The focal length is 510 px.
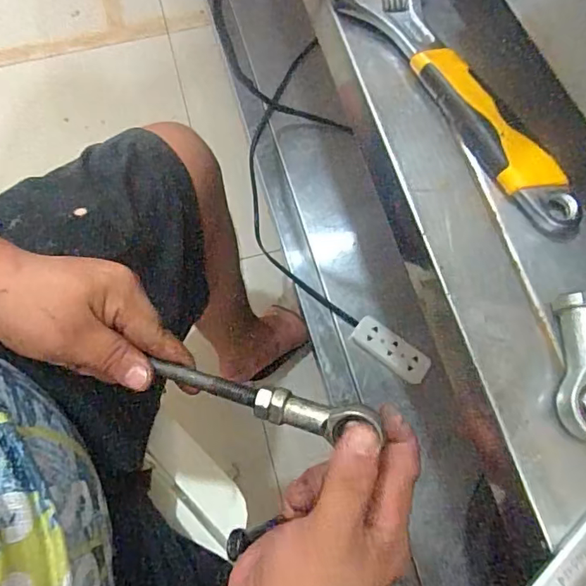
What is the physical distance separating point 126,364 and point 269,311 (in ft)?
2.310

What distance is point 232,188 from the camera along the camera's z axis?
45.42 inches

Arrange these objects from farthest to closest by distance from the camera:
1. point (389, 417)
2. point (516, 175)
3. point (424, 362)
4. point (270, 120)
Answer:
point (270, 120), point (424, 362), point (389, 417), point (516, 175)

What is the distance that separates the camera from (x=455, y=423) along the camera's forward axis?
2.380 ft

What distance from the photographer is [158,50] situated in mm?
1192

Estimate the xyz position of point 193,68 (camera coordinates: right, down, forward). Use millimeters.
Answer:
(-235, -530, 1168)

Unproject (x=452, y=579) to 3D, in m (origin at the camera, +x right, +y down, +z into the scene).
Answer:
(0.199, 0.360, 0.676)

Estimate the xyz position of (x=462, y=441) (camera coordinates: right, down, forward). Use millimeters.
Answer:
(230, 201, 720)

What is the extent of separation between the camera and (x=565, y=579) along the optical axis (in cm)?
22.0

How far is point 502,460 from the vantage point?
2.286 feet

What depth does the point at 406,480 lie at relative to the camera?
0.305 metres

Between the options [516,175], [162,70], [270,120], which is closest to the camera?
[516,175]

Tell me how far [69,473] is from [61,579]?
6.8 cm

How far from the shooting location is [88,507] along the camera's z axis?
0.357 metres

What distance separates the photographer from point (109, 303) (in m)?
0.316

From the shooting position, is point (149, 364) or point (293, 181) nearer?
point (149, 364)

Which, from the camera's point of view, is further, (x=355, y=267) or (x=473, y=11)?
(x=355, y=267)

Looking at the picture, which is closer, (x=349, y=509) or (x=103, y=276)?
(x=349, y=509)

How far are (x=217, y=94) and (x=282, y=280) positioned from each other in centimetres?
47.0

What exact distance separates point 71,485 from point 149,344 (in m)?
0.116

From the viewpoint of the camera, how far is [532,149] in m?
0.259

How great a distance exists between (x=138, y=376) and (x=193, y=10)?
1209 mm

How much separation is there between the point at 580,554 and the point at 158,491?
423 millimetres
